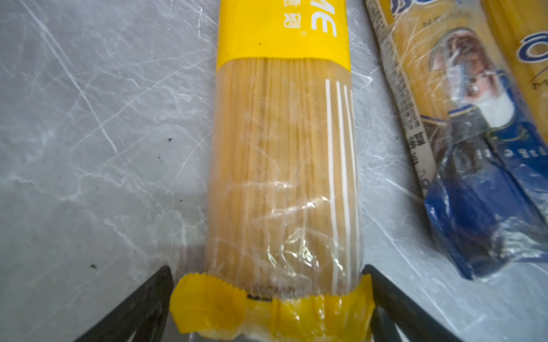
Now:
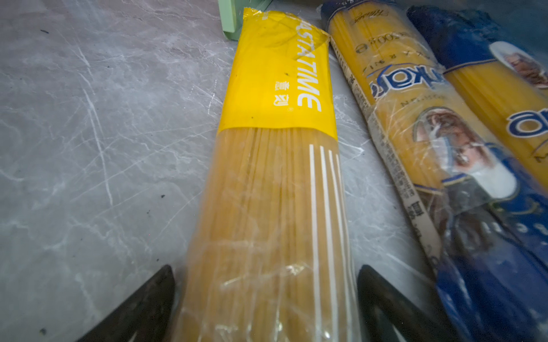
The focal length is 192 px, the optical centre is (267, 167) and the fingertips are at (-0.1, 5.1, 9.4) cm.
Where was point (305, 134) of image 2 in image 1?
[319, 66]
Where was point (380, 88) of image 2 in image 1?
[402, 2]
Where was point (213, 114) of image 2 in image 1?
[205, 38]
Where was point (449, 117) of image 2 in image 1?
[470, 41]
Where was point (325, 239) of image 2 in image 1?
[340, 175]
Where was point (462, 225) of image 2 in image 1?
[459, 153]
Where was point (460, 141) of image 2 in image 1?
[475, 69]
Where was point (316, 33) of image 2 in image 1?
out of view
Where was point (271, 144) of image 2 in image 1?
[284, 78]
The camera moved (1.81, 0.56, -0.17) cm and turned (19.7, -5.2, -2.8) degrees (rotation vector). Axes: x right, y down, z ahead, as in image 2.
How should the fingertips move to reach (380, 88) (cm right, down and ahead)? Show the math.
In image 1: (402, 2)
Lens distortion: small
Corrected for the turn = (402, 2) rotated by (-19.7, 5.2, 2.8) degrees = (406, 93)
Disparity in x = 406 - 380 = 26 px
Pixels from centre = 406 - 267 = 139 px
Depth = (focal length * move right - pixels from centre * move ahead) / disparity = (192 * 1.81 - 139 * (-0.17)) / 26 = (347.52 - (-23.63)) / 26 = 371.15 / 26 = 14.3 cm
Right of the camera: about 8.5 cm
Down from the camera: about -5.5 cm
From the fingertips = (right, down, depth) - fingertips = (8.5, -5.5, 14.3) - (-0.1, 5.1, 9.4) = (8.6, -10.6, 4.9) cm
Between the fingers? no
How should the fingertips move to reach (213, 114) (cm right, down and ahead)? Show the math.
In image 1: (205, 38)
Lens distortion: small
Corrected for the turn = (205, 38) rotated by (-19.7, 5.2, 2.8) degrees = (235, 118)
Disparity in x = 235 - 213 = 22 px
Pixels from centre = 235 - 267 = -32 px
Depth = (focal length * move right - pixels from centre * move ahead) / disparity = (192 * 1.81 - (-32) * (-0.17)) / 22 = (347.52 - 5.44) / 22 = 342.08 / 22 = 15.5 cm
Right of the camera: about -4.4 cm
Down from the camera: about -4.0 cm
From the fingertips = (right, down, depth) - fingertips = (-4.4, -4.0, 15.5) - (-0.1, 5.1, 9.4) = (-4.3, -9.1, 6.1) cm
Between the fingers? no
